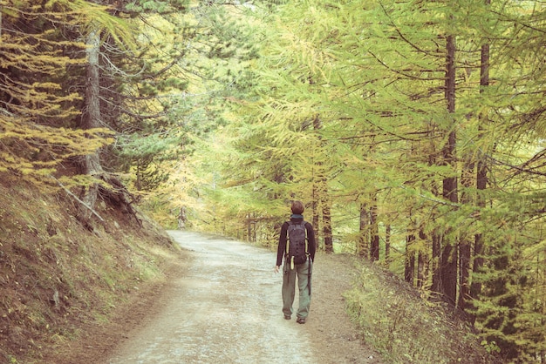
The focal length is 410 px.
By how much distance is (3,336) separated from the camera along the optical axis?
5.09 m

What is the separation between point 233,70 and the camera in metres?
13.6

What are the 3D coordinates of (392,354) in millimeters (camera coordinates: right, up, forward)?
(1752, -2547, 6023)

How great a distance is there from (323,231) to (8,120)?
1366 cm

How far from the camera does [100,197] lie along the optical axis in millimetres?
12617

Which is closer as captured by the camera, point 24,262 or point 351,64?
point 24,262

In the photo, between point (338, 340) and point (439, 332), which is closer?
point (338, 340)

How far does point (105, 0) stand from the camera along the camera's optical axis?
33.2 feet

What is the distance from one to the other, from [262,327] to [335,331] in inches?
49.4

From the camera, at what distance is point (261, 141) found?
60.8 ft

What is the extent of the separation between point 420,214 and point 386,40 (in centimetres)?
416

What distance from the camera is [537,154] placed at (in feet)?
20.0

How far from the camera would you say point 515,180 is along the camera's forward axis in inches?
420

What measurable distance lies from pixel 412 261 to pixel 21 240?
1446 cm

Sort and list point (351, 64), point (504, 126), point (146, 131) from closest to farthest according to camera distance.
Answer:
point (504, 126) < point (351, 64) < point (146, 131)

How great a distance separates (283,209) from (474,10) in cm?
1179

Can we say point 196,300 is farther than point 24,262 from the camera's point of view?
Yes

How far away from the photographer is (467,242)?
35.3 ft

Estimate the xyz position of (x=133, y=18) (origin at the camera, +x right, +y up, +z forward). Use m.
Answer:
(-3.57, 4.17, 10.45)

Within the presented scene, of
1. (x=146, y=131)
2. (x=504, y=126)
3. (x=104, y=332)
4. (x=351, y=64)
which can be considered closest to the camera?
(x=504, y=126)

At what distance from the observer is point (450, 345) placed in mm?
8492

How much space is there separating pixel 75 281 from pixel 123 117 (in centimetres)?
641

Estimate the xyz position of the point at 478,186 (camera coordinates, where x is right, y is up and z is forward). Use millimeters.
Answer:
(4531, -106, 9031)
